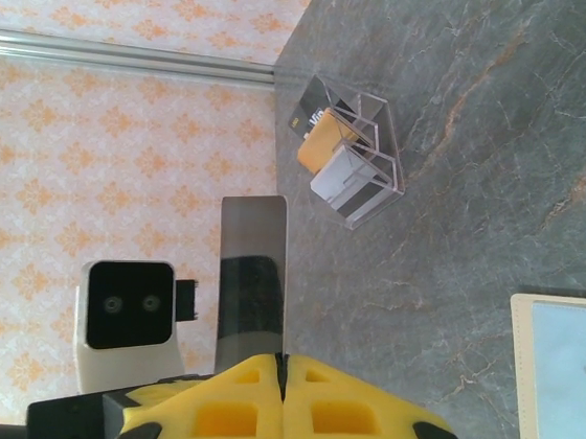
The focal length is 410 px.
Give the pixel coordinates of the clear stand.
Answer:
[351, 157]

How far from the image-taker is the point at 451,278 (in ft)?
0.976

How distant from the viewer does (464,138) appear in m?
0.288

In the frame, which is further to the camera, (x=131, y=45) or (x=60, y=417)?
(x=131, y=45)

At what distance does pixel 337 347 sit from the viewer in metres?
0.480

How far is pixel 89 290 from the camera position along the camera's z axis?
0.188m

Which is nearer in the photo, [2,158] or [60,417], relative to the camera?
[60,417]

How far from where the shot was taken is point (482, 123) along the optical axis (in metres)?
0.271

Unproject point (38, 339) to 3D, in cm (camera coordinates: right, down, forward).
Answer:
(-40.9, 19.3, 64.3)

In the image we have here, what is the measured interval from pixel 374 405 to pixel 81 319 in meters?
0.164

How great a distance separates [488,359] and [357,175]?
17.2cm

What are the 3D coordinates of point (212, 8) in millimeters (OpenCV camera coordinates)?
(-124, -327, 631)

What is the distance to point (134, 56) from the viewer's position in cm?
73.4

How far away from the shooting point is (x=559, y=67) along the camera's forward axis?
22.0 centimetres

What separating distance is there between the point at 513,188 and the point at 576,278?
6.3cm

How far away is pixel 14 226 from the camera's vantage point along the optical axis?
65.7 centimetres

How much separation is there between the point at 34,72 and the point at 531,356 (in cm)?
81.9

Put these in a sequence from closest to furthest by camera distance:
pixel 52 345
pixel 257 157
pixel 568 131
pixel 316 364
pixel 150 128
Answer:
pixel 316 364
pixel 568 131
pixel 52 345
pixel 150 128
pixel 257 157
